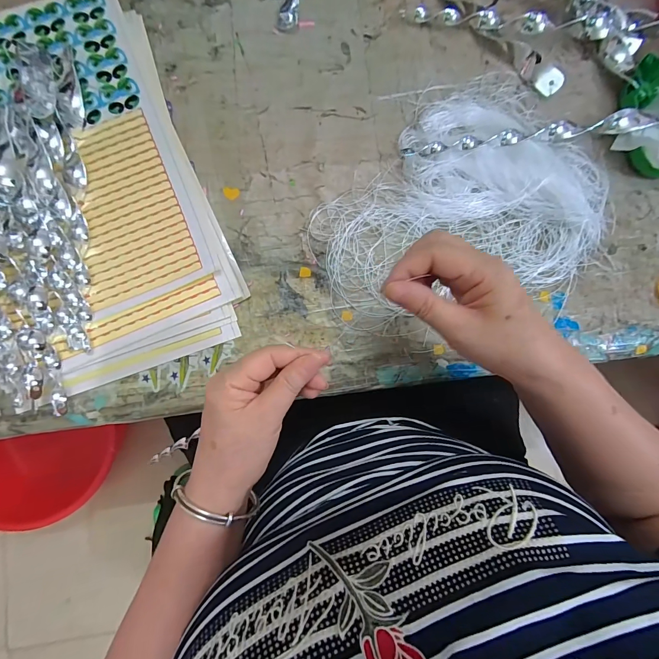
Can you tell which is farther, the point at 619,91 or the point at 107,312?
the point at 619,91

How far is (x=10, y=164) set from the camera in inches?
11.76

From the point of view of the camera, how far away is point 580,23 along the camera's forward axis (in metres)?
0.361

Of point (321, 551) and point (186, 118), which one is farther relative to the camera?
point (186, 118)

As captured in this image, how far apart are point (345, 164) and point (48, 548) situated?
48.37 inches

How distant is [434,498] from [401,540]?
0.031m

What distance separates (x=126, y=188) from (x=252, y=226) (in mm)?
127

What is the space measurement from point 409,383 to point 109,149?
0.384m

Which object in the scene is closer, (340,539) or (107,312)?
(340,539)

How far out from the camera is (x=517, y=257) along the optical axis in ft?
1.157

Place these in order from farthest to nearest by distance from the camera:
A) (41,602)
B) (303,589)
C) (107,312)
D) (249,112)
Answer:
(41,602) → (249,112) → (107,312) → (303,589)

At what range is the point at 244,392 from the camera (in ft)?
0.744

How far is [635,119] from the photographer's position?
33.8 centimetres

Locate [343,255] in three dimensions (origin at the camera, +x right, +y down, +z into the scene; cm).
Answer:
(1.5, -7.7, 34.5)

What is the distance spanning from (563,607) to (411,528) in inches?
2.88

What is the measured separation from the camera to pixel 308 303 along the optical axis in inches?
13.40

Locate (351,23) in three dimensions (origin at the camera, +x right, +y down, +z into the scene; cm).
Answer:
(2.5, -34.4, 37.2)

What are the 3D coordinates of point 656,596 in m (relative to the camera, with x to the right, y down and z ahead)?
(0.153, 0.125, 0.155)

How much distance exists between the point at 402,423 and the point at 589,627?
0.635 feet

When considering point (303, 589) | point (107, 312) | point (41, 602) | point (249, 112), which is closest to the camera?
point (303, 589)

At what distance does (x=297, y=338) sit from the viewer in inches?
13.34

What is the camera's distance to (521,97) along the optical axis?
0.370 meters

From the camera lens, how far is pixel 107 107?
33.5 cm
